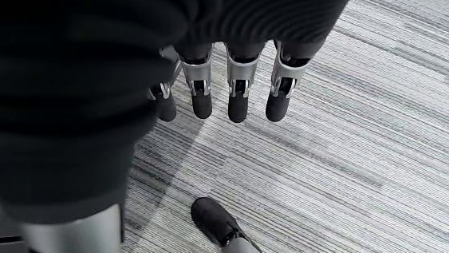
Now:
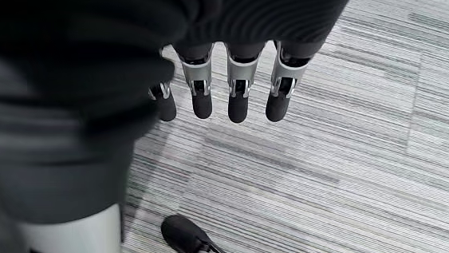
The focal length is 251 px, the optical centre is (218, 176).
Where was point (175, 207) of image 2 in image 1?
[207, 189]
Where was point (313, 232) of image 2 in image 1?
[347, 235]
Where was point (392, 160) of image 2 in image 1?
[441, 171]
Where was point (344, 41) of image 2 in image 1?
[405, 38]
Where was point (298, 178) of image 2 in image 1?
[339, 177]
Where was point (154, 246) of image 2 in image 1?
[181, 225]
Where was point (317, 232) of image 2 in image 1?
[351, 235]
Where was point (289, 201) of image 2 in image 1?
[326, 200]
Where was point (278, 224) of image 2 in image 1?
[311, 222]
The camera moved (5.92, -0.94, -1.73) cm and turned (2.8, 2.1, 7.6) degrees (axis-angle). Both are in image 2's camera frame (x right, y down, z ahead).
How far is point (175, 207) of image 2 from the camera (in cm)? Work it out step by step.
In image 1: (207, 189)
Lens distortion: small
Corrected for the turn = (207, 189) rotated by (-2.8, -2.1, -7.6) degrees = (200, 203)
Parallax in x = 200 - 175 = 25 px
Pixels from centre = 200 - 218 = -18 px
Depth = (focal length * move right - pixels from centre * move ahead) / parallax = (251 * 5.92 - (-18) * (-1.73)) / 25 = (1485.92 - 31.14) / 25 = 1454.78 / 25 = 58.2 cm
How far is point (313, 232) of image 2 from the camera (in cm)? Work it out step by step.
In image 1: (347, 235)
Lens distortion: small
Corrected for the turn = (347, 235) rotated by (-2.8, -2.1, -7.6) degrees = (344, 230)
Parallax in x = 344 - 313 = 31 px
Pixels from centre = 344 - 218 = 126 px
Depth = (focal length * move right - pixels from centre * move ahead) / parallax = (251 * 5.92 - 126 * (-1.73)) / 31 = (1485.92 - (-217.98)) / 31 = 1703.9 / 31 = 55.0 cm
